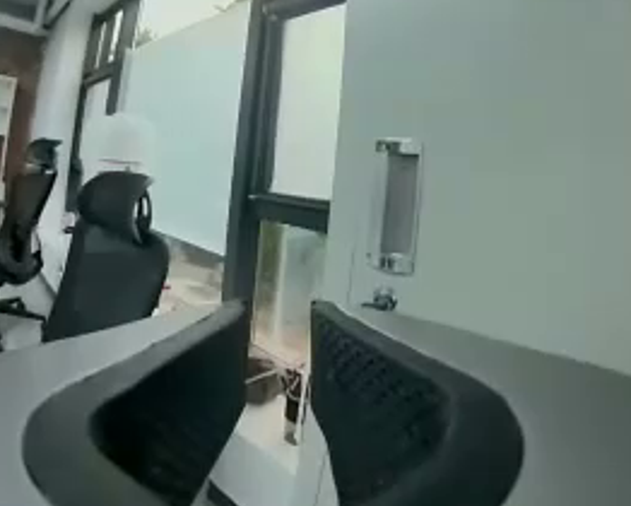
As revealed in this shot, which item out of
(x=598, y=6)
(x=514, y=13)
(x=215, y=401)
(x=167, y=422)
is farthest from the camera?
(x=514, y=13)

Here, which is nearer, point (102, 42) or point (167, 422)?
point (167, 422)

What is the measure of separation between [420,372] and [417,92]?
0.25 metres

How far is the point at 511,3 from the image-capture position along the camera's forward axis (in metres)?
0.21

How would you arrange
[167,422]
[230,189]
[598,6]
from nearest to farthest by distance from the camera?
[167,422]
[598,6]
[230,189]

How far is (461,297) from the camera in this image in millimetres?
272

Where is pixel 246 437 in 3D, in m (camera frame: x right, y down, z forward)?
(-0.205, 0.603, 1.182)

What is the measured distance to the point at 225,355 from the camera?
106 millimetres

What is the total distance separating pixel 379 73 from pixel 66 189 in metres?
3.74

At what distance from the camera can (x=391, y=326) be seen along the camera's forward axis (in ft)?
0.33

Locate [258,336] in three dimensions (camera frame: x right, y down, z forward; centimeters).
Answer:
(-24.0, 36.8, 163.5)

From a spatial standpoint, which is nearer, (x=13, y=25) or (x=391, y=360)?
(x=391, y=360)

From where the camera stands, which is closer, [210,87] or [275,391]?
[275,391]

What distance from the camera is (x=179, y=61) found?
6.077ft

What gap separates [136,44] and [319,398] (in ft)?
9.95

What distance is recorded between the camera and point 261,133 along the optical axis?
4.573 feet

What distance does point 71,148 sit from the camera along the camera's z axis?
3022 millimetres

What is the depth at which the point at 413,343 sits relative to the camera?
0.09 metres

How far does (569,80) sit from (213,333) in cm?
25.8

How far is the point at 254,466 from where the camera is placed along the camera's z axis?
1.07 meters

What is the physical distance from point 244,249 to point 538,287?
1.36 meters

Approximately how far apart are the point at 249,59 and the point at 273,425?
1.38 meters

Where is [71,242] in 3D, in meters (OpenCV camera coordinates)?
(-0.778, 0.008, 1.045)
